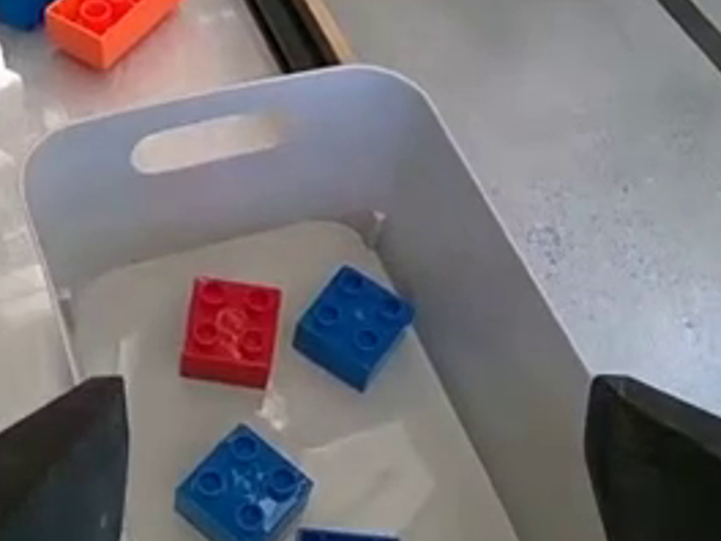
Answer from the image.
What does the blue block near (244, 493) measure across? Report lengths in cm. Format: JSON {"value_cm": 3.3}
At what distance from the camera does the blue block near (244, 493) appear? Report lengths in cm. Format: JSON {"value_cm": 27.9}
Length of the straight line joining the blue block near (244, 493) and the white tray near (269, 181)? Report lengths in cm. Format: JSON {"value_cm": 11.4}
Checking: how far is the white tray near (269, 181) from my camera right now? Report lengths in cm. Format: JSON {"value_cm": 32.9}
